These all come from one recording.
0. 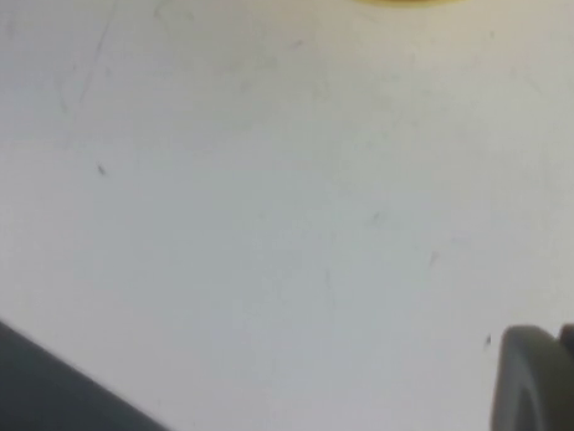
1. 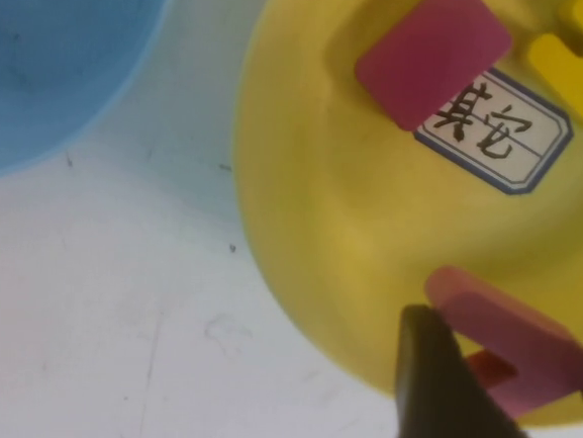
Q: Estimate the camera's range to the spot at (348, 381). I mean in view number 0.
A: Estimated at 28.8 centimeters.
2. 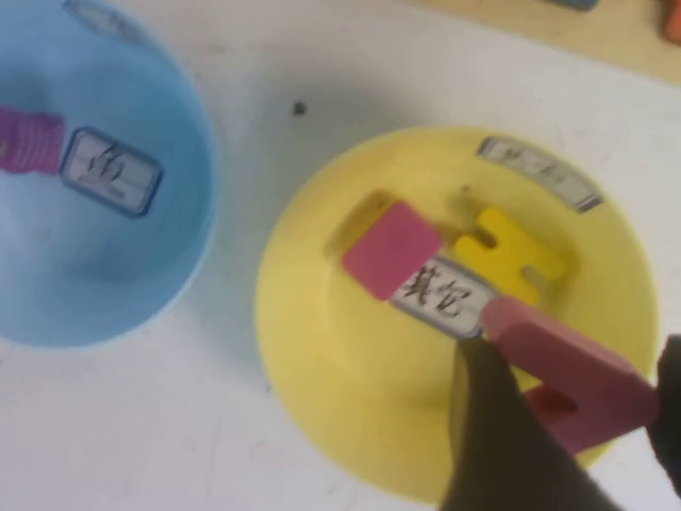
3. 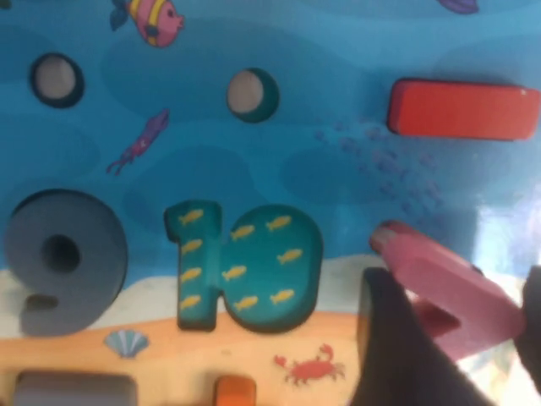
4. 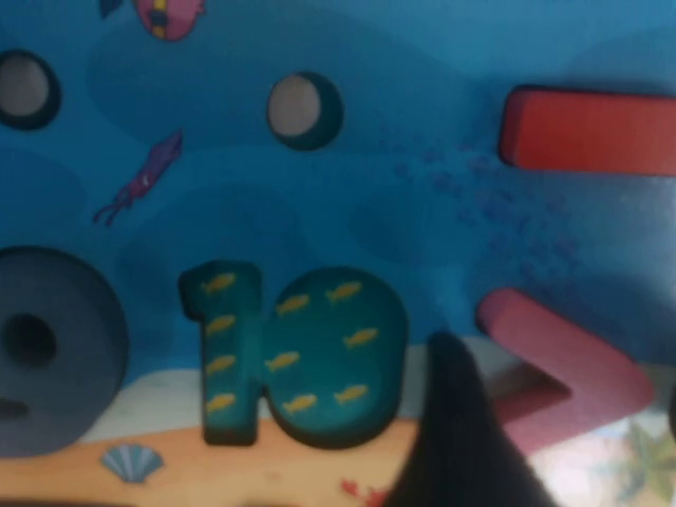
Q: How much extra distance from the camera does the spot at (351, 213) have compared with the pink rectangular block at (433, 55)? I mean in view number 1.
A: Just about 2.4 centimeters.
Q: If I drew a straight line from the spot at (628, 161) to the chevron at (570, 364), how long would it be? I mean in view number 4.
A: Somewhere around 3.7 centimeters.
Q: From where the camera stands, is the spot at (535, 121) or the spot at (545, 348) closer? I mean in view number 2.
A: Pretty sure it's the spot at (545, 348).
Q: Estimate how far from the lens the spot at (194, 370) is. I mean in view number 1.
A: Looks like 19.6 centimeters.
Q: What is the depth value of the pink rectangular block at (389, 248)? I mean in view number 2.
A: Estimated at 22.5 centimeters.
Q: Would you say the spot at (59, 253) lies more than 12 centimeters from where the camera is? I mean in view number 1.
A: yes
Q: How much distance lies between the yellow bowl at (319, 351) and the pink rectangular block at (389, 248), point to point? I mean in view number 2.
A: ~4.7 centimeters
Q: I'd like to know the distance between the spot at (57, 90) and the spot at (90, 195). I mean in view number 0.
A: 4.2 centimeters or so.
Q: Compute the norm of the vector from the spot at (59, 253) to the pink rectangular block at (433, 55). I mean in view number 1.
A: Straight line: 12.5 centimeters.
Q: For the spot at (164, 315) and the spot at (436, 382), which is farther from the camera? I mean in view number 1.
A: The spot at (164, 315) lies farther out.
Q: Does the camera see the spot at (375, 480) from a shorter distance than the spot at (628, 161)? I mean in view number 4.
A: no
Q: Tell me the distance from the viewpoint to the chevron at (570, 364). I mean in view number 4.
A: The chevron at (570, 364) sits about 11.6 centimeters away.
